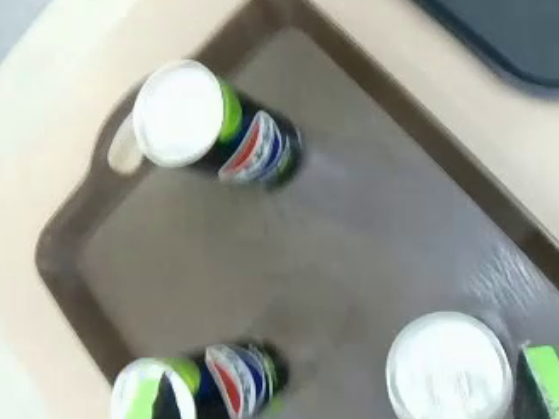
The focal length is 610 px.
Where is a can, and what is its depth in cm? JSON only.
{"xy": [190, 120], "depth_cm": 29.2}
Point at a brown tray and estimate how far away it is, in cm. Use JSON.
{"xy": [391, 230], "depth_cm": 37.8}
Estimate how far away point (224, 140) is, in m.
0.296
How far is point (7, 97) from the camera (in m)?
1.377
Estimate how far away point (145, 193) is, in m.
0.433
